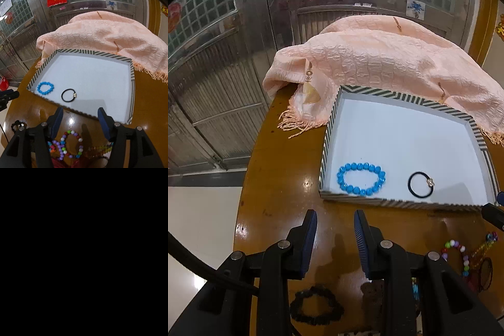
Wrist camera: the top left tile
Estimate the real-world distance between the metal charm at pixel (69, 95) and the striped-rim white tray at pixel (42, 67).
Around 17.0 cm.
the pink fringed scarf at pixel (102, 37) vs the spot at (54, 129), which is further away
It would be the pink fringed scarf at pixel (102, 37).
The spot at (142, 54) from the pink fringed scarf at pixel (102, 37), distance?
Close to 18.8 cm.
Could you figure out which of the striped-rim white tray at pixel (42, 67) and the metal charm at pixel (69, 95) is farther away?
It's the striped-rim white tray.
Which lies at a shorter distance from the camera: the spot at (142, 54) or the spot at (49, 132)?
The spot at (49, 132) is closer.
